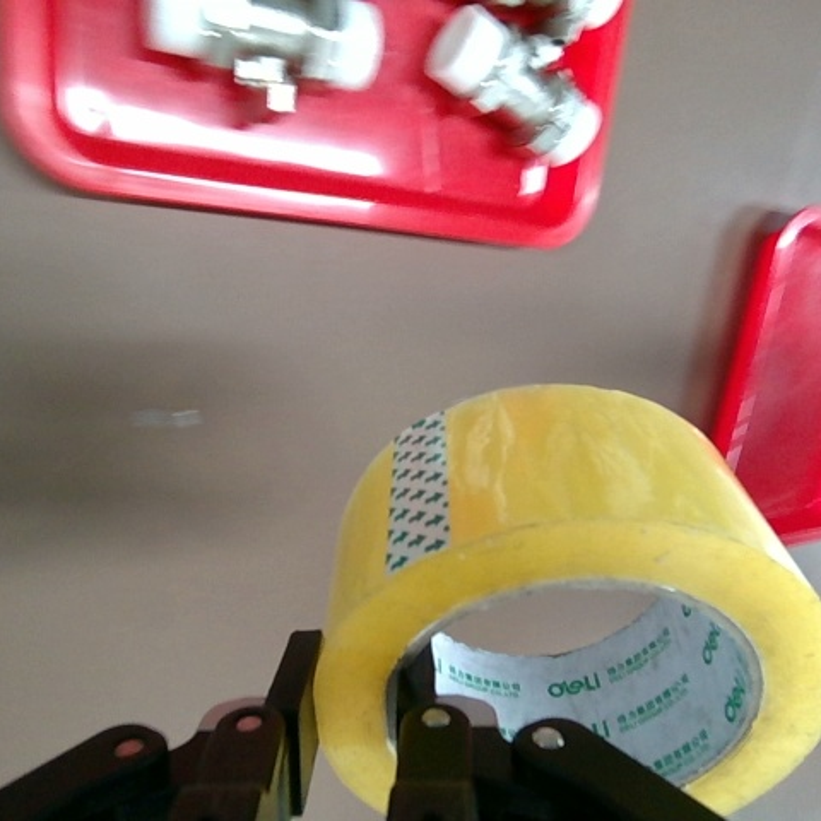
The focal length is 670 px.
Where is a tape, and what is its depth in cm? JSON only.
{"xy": [520, 491], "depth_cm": 12.4}
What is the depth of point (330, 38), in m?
0.305
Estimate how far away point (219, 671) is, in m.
0.442
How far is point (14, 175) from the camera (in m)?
0.306
